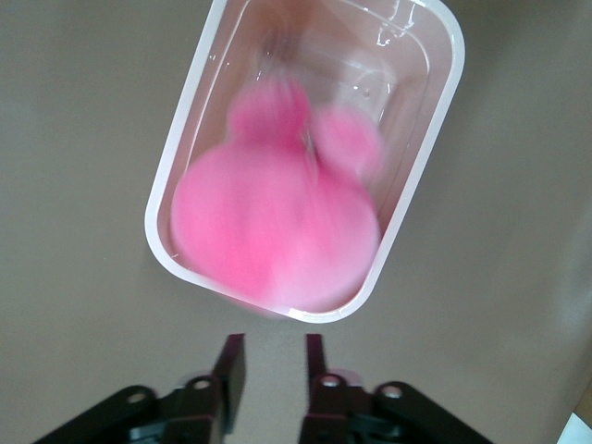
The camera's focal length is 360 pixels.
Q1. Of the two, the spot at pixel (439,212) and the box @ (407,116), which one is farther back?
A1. The spot at pixel (439,212)

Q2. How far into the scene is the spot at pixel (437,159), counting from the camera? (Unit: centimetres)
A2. 48.0 cm

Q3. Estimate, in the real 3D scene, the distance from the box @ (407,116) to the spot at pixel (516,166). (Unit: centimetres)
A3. 19.0 cm

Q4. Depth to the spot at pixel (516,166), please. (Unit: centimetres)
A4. 48.3 cm

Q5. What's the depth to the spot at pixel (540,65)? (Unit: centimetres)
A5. 46.6 cm

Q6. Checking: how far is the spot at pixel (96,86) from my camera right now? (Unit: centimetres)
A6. 45.5 cm

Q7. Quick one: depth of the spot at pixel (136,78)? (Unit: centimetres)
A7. 45.5 cm

